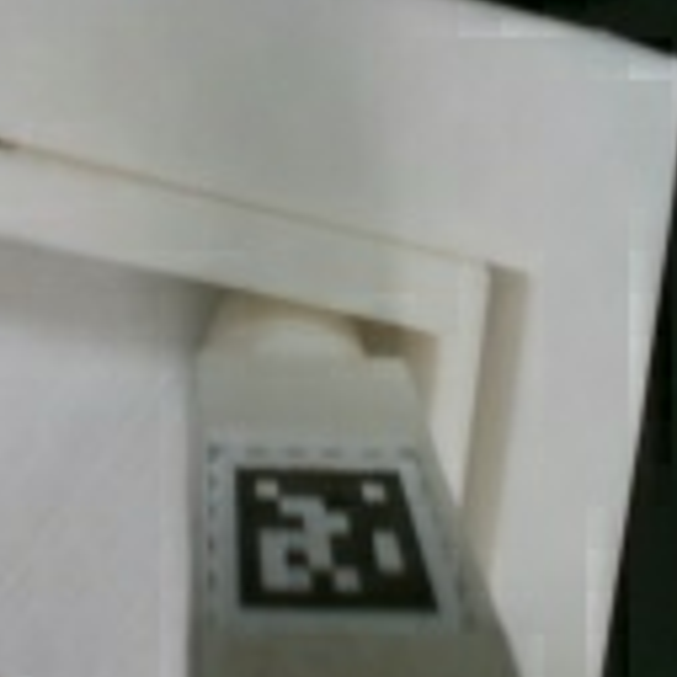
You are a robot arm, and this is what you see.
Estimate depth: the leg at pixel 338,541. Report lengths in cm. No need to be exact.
9 cm

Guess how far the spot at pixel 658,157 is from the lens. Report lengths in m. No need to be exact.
0.13 m

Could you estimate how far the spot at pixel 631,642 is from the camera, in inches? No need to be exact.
7 in

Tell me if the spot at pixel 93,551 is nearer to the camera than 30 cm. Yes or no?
yes

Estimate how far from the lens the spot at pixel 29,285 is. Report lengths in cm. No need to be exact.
14 cm

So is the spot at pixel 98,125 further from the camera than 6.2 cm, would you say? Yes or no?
yes

